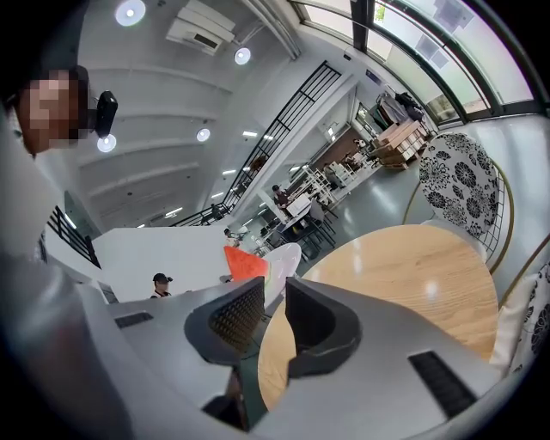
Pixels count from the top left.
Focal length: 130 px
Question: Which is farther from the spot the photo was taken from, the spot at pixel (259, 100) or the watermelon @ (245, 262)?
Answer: The spot at pixel (259, 100).

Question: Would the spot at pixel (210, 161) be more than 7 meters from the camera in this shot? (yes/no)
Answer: No.

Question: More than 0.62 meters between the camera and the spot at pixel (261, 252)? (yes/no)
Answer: No.

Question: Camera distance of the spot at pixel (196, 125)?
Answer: I'd say 3.70 meters.

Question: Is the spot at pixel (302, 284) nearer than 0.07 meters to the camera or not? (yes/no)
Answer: No.

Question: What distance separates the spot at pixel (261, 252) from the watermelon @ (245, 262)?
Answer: The distance is about 0.24 meters.

